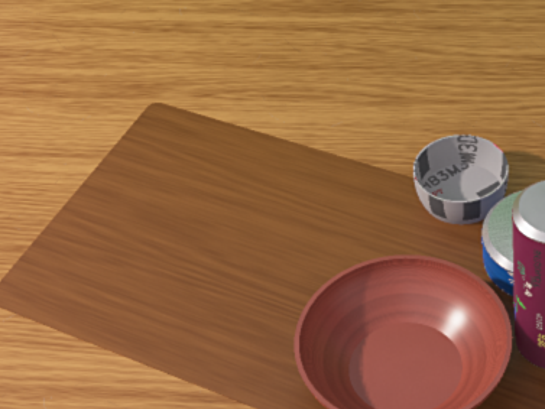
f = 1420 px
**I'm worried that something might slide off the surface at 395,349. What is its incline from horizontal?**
0°

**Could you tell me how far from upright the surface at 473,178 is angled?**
90°

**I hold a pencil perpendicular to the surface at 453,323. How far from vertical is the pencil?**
35°

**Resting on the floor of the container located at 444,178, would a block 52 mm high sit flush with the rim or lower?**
no

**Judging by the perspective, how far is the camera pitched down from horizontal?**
46°

